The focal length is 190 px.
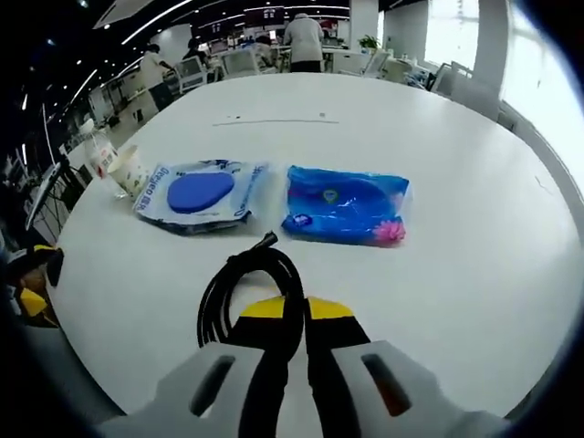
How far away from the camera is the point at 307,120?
1.196ft

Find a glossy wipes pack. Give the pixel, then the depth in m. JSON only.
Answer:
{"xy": [199, 196], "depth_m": 0.227}

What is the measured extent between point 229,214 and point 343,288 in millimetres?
139

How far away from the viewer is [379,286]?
158mm

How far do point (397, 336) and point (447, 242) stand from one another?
12.8 centimetres

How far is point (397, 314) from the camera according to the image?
138 millimetres

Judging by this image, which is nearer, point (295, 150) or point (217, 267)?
point (217, 267)

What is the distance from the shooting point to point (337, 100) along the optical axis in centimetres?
44.6

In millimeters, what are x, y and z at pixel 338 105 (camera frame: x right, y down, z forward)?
(108, -279, 423)

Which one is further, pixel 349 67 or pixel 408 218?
pixel 349 67

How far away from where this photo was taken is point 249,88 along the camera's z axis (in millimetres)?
590

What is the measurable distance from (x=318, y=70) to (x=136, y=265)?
2.734 metres

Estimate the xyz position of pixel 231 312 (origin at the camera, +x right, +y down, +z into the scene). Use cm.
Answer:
(-5.7, 8.7, 15.2)

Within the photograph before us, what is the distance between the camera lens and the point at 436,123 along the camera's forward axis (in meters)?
0.382

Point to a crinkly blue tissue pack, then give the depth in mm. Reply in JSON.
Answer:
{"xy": [347, 205], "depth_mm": 198}

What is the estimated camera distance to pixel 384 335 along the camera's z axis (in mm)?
129

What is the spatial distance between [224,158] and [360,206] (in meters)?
0.231

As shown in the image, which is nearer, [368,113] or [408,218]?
[408,218]

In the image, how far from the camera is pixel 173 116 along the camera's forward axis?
515 mm
